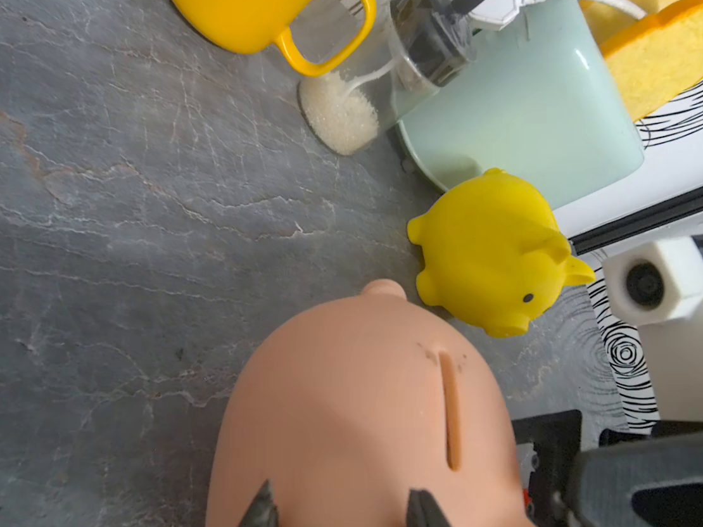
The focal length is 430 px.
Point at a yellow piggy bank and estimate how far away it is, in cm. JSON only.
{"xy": [498, 272], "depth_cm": 29.5}
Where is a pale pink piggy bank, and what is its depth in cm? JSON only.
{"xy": [367, 412], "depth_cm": 10.7}
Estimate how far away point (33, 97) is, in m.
0.17
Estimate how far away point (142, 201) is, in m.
0.19
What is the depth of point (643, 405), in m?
0.72
